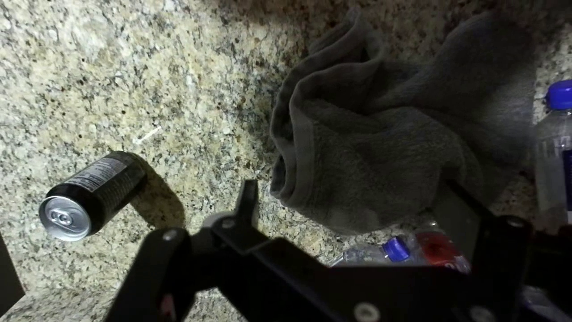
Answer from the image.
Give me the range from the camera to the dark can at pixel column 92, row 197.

About 34.3 cm.

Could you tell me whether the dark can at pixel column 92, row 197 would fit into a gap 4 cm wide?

No.

